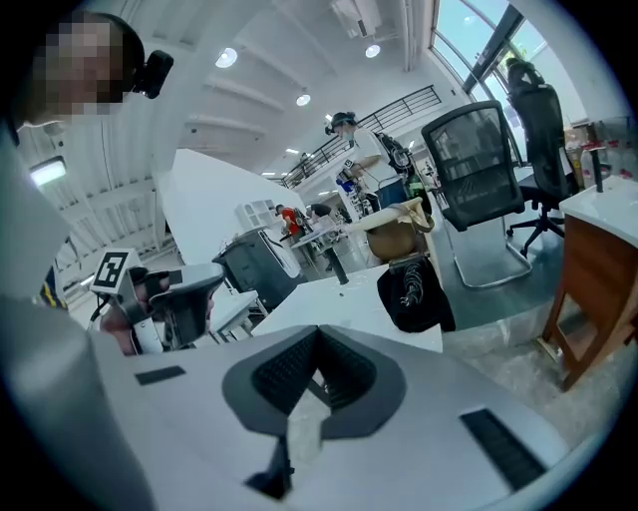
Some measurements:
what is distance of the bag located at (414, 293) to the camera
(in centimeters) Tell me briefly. About 32.0 centimetres from the camera.
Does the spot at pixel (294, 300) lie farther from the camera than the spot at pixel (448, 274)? No
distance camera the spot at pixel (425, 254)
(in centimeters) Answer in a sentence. The spot at pixel (425, 254) sits about 64.3 centimetres away.
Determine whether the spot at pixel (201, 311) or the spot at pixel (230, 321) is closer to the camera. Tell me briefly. The spot at pixel (201, 311), it seems.
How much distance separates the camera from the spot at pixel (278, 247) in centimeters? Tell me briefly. Depth: 199.6 centimetres.
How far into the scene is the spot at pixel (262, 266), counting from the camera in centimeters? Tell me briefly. 168.9 centimetres, roughly.
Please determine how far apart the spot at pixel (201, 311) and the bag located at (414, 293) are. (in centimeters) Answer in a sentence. I'd say 42.2 centimetres.
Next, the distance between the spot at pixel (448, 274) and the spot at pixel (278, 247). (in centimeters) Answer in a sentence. I'd say 189.0 centimetres.
